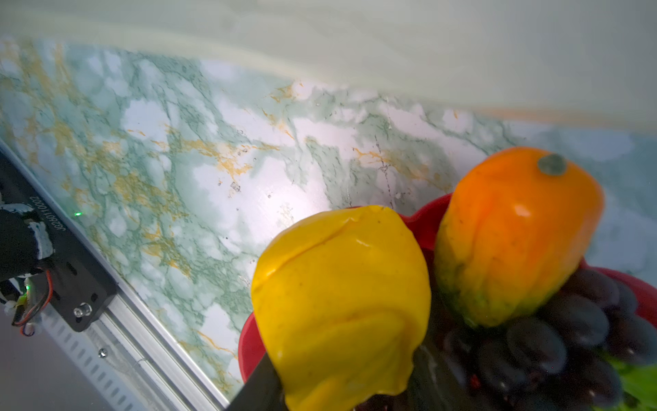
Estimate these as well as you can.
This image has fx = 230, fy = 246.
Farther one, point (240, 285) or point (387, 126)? Point (240, 285).
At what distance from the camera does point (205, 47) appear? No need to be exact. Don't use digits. One hundred eighty-three millimetres.
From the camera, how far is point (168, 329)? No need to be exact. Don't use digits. Two hundred thirty-one millimetres.
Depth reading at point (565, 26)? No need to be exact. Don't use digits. One hundred forty millimetres.
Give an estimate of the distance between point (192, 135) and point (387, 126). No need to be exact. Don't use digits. One hundred sixty-five millimetres.
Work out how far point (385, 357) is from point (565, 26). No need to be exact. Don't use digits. Two hundred one millimetres.
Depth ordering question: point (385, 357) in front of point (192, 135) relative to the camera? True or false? True.
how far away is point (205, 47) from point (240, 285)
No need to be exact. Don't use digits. One hundred ninety millimetres.
